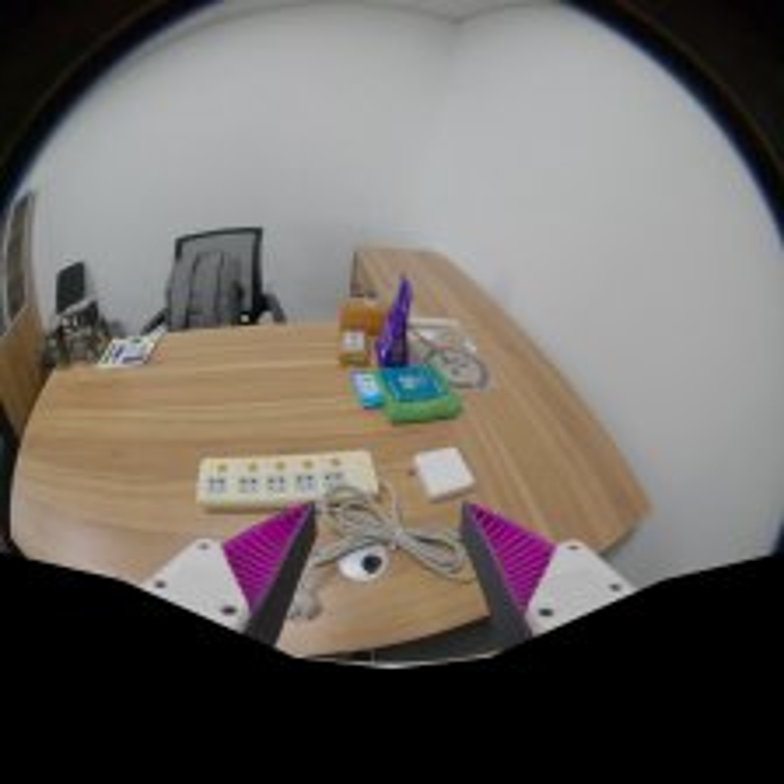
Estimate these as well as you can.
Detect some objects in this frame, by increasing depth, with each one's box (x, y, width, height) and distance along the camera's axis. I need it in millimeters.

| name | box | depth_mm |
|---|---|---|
| white power strip | [196, 452, 182, 56] | 388 |
| white power adapter | [413, 448, 63, 52] | 468 |
| blue packet | [354, 371, 31, 39] | 589 |
| green package | [374, 360, 88, 64] | 590 |
| blue packet | [378, 364, 70, 38] | 609 |
| purple snack bag | [374, 276, 39, 92] | 650 |
| gray backpack | [168, 248, 74, 84] | 949 |
| black office chair | [140, 228, 147, 104] | 1037 |

